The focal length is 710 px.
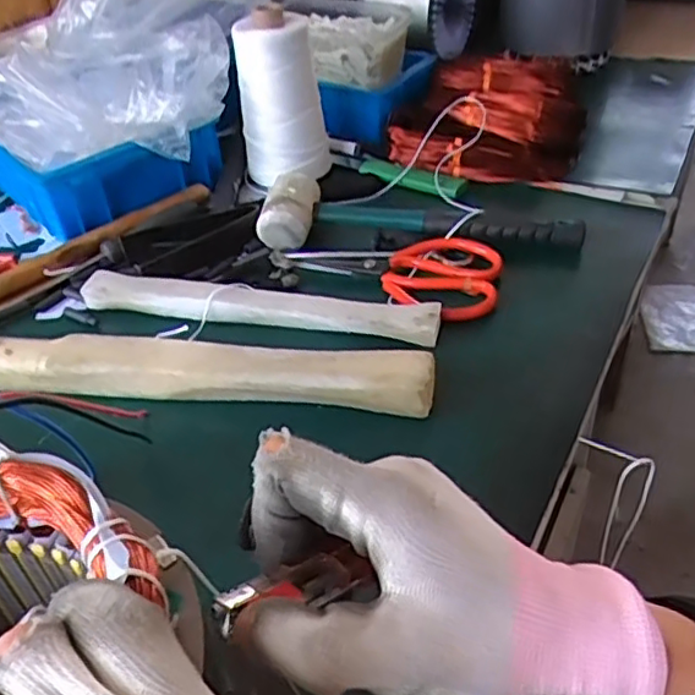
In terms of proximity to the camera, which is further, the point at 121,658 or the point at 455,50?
the point at 455,50

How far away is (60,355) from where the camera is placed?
1.714 ft

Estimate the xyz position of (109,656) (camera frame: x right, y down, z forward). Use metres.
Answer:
(-0.058, 0.075, 0.173)

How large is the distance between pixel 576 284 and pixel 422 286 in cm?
12.6

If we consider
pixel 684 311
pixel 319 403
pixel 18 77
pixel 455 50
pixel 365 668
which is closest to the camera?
pixel 365 668

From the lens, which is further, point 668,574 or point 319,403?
point 668,574

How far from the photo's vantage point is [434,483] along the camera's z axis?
9.96 inches

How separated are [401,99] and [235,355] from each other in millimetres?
379

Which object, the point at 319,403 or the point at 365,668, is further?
the point at 319,403

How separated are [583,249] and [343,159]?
0.921ft

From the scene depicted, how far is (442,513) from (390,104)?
1.957 ft

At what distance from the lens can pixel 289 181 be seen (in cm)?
63.9

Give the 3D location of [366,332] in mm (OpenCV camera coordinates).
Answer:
(14, -12, 541)

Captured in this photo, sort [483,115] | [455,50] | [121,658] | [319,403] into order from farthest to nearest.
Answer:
[455,50] → [483,115] → [319,403] → [121,658]

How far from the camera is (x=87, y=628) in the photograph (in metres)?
0.177

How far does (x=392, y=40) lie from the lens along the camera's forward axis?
743 mm

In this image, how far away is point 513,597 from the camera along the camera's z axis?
0.228m

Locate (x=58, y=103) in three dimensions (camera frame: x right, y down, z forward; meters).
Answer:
(-0.257, -0.217, 0.632)

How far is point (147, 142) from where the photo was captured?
25.87 inches

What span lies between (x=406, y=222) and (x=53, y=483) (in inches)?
18.08

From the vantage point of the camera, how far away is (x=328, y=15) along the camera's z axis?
2.641ft

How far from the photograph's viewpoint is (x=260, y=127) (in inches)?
27.23

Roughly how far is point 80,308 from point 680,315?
1.457 meters
